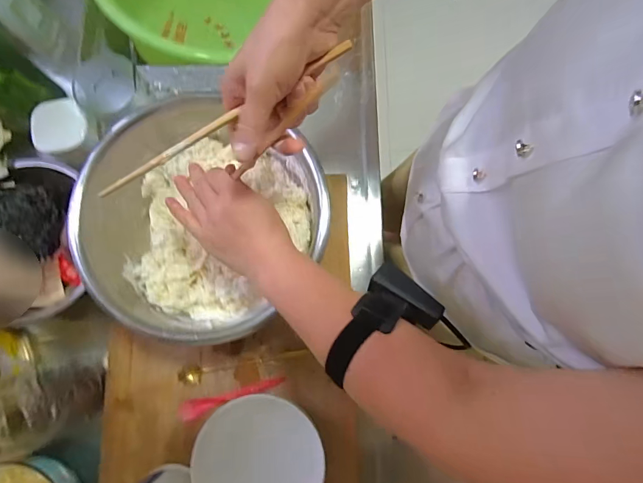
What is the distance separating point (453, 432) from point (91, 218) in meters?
0.443

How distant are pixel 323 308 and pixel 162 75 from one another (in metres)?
0.488

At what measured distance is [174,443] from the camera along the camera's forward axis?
1.579ft

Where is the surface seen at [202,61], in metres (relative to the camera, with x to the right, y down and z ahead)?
(-0.189, -0.286, 0.607)

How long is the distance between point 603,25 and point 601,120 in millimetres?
50

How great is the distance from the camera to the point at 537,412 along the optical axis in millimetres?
198

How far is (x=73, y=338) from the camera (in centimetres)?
56.0

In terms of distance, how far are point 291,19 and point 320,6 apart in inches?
0.95

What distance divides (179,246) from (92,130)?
0.612ft

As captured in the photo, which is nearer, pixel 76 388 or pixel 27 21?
pixel 76 388

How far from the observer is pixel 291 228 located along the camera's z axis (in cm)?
46.7

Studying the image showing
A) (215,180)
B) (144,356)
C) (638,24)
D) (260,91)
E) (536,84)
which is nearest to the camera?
(638,24)

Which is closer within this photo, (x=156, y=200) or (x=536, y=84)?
(x=536, y=84)

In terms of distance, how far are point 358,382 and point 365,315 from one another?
5.1cm

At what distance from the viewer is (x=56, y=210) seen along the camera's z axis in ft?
1.677

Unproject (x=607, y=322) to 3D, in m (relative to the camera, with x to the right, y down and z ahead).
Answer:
(0.130, 0.037, 0.173)

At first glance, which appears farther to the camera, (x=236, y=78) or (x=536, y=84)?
(x=236, y=78)

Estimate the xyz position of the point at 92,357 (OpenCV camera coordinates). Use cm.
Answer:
(-31.8, 16.1, 53.2)

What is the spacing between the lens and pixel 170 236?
480mm

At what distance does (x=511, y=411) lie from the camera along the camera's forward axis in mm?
209

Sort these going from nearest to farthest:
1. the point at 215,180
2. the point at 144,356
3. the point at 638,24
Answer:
the point at 638,24
the point at 215,180
the point at 144,356

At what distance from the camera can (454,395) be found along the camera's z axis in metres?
0.250

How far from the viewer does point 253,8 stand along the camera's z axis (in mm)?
841
